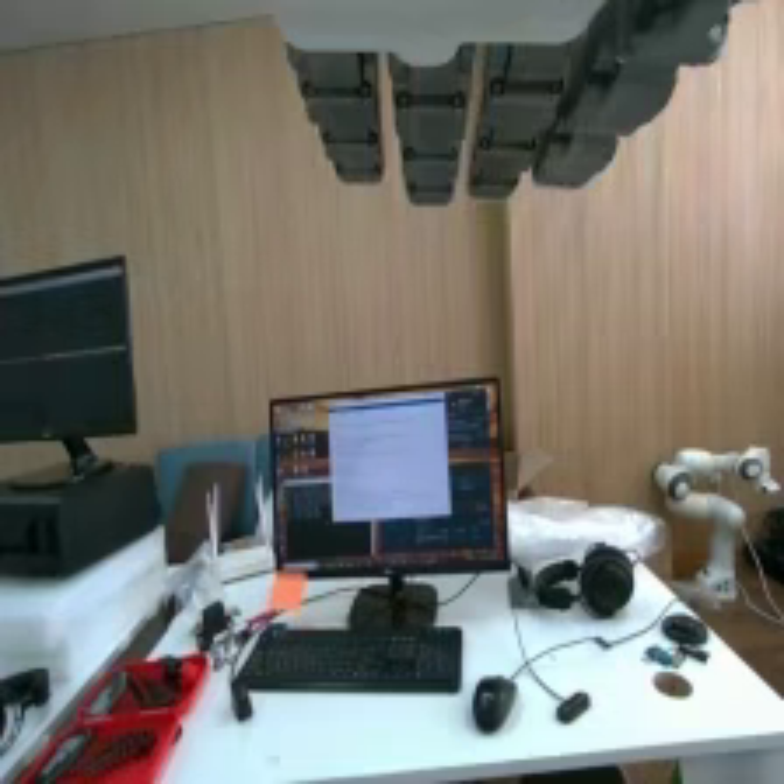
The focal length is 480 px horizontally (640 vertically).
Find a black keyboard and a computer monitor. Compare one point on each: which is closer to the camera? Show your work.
Black keyboard: pixel (281, 659), depth ≈ 97.1 cm
Computer monitor: pixel (379, 484), depth ≈ 109.6 cm
Comparison: 97.1 < 109.6
Answer: black keyboard
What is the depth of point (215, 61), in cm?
270.7
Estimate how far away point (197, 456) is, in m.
2.609
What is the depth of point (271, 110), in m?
2.712
